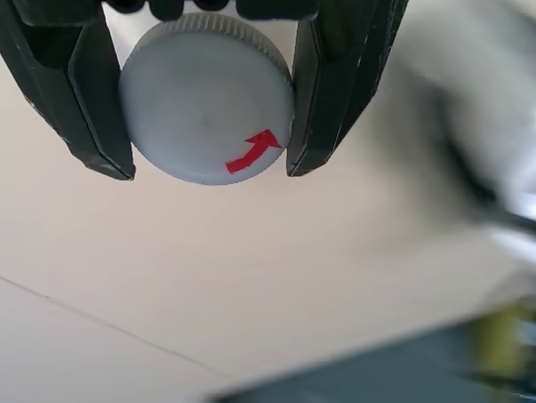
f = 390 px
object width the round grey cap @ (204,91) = 4.7 centimeters
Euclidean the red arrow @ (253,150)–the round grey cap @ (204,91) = 2.3 centimeters
